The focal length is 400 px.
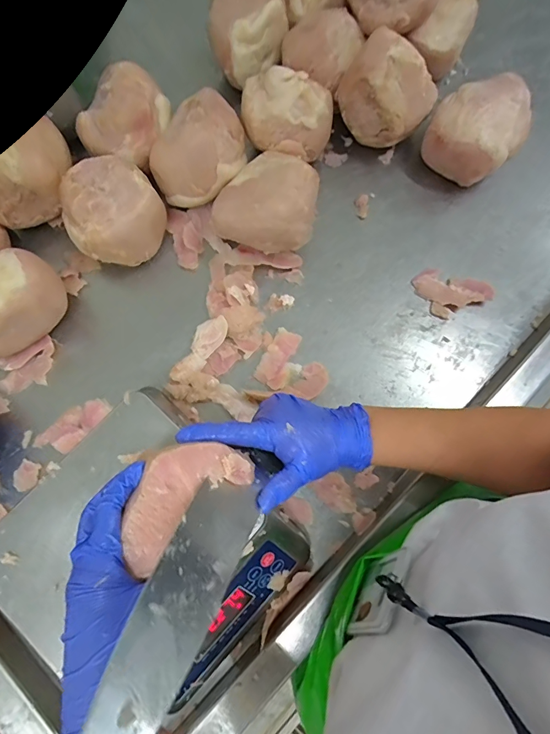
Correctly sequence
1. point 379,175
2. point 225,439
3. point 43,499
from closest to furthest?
point 225,439 < point 43,499 < point 379,175

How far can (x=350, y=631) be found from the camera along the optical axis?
1.109 feet

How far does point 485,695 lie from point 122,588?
0.21m

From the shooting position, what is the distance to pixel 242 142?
21.74 inches

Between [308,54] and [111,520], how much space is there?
64.0 centimetres

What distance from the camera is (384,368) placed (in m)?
0.54

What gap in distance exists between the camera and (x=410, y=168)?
63.8 centimetres

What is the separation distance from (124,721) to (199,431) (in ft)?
0.61

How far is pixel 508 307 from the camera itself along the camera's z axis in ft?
1.81

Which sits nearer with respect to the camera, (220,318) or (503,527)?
(503,527)

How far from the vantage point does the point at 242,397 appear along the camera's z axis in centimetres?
51.9

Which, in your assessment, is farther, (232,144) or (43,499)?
(232,144)

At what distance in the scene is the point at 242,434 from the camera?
0.33 metres

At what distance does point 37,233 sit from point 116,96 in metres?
0.22

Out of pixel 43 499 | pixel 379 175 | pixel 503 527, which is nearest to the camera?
pixel 503 527

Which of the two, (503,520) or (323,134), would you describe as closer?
(503,520)

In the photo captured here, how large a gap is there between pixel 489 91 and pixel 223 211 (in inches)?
16.55

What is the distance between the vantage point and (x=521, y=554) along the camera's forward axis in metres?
0.24

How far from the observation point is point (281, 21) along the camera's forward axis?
1.917 feet

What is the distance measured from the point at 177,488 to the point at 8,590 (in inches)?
8.62

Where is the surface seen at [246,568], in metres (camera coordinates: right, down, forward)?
(-0.029, 0.208, 0.413)

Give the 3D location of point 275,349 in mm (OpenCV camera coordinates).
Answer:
(1, -24, 533)

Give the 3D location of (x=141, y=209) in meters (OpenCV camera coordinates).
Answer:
(-0.170, -0.200, 0.509)
